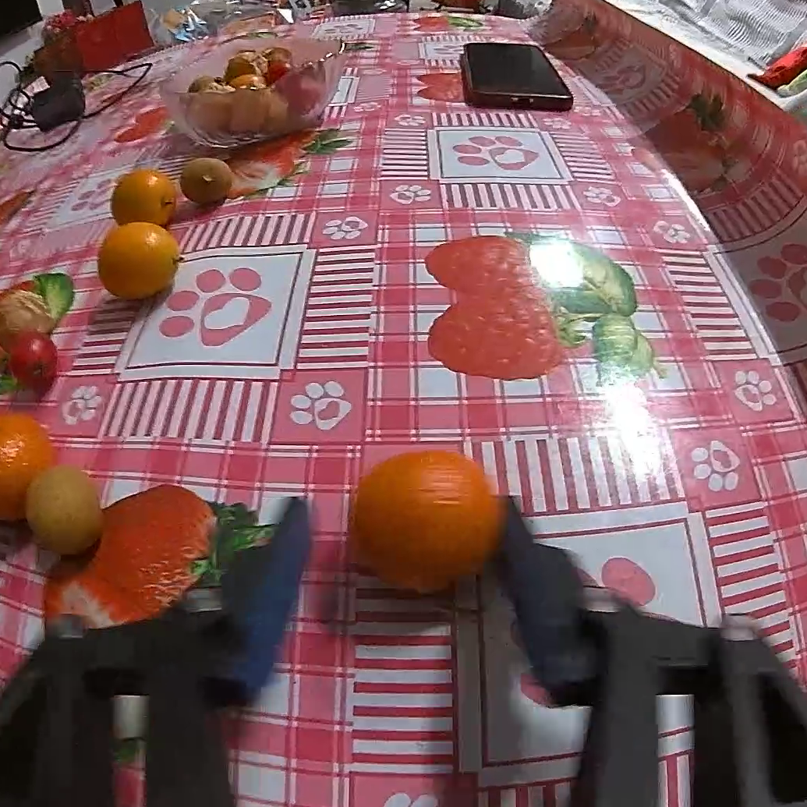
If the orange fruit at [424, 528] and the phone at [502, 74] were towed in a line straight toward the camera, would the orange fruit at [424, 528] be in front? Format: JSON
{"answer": "yes"}
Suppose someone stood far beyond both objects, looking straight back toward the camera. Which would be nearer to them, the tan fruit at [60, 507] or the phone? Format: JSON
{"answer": "the phone"}
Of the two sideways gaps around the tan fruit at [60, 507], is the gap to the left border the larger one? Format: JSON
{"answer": "no"}
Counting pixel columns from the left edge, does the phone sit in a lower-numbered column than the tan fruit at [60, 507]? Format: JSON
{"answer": "no"}
